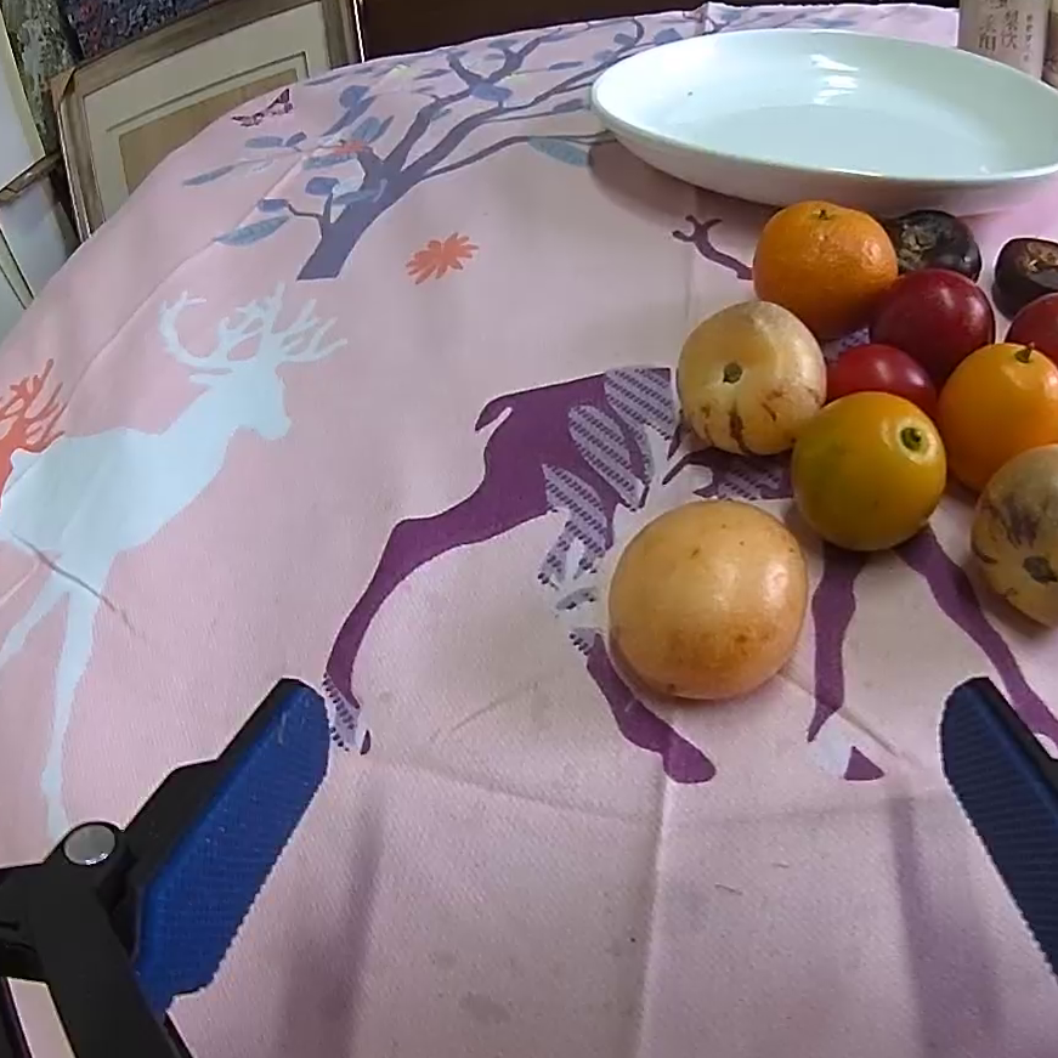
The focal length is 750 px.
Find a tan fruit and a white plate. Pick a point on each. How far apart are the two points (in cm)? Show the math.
Tan fruit: pixel (707, 587), depth ≈ 14.4 cm
White plate: pixel (754, 114), depth ≈ 37.9 cm
Difference across the image ≈ 23.1 cm
Depth difference = 37.9 − 14.4 = 23.5 cm
Total distance = √(difference across the image² + depth difference²) = √(23.1² + 23.5²) = 33.0 cm
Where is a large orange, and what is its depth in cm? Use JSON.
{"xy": [822, 258], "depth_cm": 21.3}
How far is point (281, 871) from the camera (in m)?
0.132
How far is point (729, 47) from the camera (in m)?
0.411
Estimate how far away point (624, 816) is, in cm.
13.9
